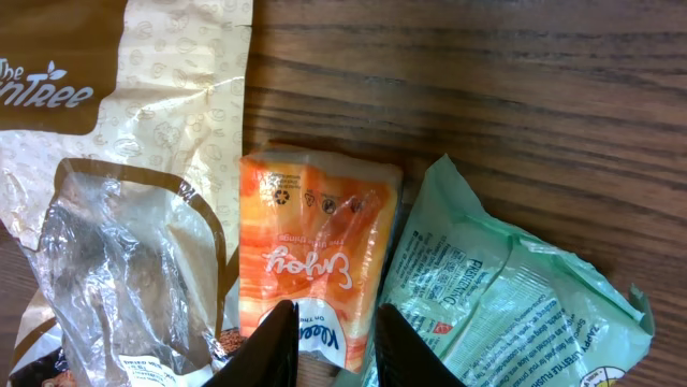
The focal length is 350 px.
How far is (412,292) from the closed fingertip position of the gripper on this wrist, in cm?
3.0

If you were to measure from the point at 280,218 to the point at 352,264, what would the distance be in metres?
0.028

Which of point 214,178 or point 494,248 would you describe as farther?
point 214,178

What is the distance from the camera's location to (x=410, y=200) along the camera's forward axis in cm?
12.9

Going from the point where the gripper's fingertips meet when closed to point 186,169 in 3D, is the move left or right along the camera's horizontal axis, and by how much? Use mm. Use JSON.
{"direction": "left", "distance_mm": 55}

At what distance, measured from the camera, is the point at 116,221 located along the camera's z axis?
0.441 ft

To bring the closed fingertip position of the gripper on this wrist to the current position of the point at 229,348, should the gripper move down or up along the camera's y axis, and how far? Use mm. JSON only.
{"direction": "down", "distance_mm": 34}

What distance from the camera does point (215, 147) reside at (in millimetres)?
124

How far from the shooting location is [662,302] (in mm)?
120

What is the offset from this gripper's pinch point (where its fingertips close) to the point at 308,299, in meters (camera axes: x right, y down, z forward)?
(-0.011, 0.003, 0.029)

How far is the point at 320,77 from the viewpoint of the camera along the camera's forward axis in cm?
12.2

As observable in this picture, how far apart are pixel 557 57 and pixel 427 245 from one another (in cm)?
6.8

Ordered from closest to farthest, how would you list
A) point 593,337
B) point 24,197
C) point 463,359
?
point 593,337, point 463,359, point 24,197

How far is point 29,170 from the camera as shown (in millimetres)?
134

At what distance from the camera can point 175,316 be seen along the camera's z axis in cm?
14.9

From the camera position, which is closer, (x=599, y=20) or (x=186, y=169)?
(x=599, y=20)

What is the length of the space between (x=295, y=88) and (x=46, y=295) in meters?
0.146

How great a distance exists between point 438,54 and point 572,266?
74 mm

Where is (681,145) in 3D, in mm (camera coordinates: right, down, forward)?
(101, -14, 102)

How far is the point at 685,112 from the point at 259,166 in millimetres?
126

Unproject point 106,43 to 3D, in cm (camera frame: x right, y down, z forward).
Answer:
(-8.0, -5.1, 11.9)

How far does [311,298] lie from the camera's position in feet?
0.405

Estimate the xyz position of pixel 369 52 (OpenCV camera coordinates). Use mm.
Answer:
(10, -46, 115)

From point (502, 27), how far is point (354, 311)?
102 millimetres

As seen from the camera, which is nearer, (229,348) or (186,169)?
(186,169)

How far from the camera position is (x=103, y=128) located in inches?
4.56

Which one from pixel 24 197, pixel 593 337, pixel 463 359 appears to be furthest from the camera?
pixel 24 197
